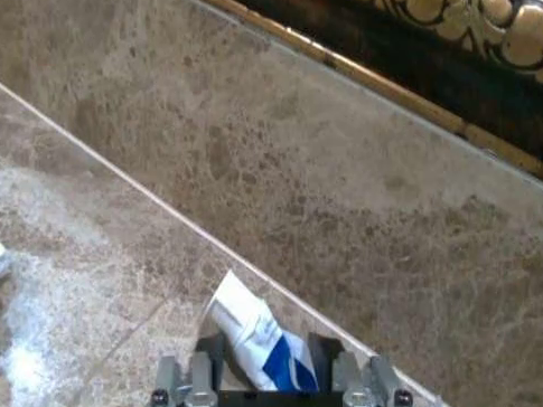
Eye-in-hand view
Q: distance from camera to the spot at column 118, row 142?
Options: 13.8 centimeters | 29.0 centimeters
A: 29.0 centimeters
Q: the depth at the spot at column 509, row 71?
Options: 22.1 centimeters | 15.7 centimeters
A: 15.7 centimeters
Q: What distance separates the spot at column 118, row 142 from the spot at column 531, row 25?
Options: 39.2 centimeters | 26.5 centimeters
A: 26.5 centimeters
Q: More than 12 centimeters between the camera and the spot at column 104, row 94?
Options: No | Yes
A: Yes
